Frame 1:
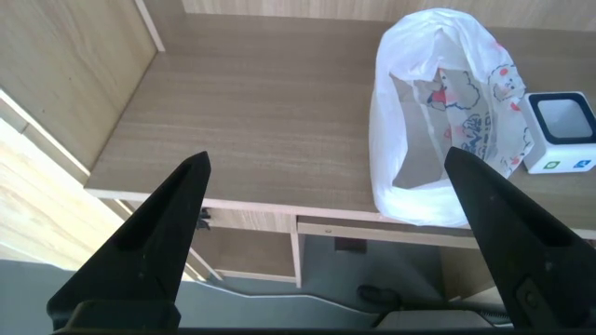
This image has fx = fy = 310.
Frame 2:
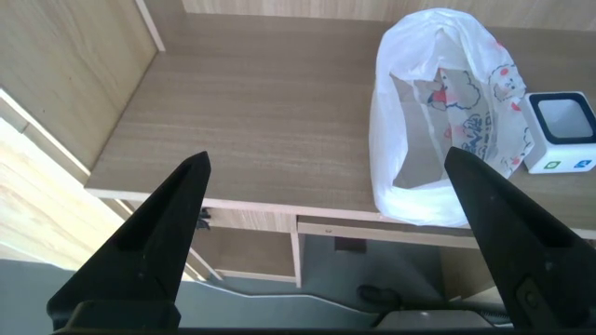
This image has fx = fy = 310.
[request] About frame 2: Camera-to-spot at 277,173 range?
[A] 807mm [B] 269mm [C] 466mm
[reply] [C]
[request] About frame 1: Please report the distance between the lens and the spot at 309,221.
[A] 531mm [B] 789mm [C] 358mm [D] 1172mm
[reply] [A]
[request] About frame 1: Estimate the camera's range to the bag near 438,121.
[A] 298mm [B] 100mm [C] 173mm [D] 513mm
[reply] [D]
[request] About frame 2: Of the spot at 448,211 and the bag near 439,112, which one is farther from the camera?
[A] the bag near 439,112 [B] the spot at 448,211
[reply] [A]
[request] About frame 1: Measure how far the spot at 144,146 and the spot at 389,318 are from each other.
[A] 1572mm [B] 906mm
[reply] [B]
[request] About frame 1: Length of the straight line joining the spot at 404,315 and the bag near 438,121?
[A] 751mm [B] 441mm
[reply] [A]
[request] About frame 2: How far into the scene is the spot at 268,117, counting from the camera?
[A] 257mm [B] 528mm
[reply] [B]
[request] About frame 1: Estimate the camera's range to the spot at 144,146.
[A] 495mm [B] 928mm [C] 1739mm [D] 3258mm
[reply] [A]
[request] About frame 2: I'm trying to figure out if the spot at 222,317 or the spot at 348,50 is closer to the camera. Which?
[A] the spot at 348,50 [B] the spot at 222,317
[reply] [A]
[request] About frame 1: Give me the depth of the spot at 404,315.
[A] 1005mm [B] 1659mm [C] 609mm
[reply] [A]
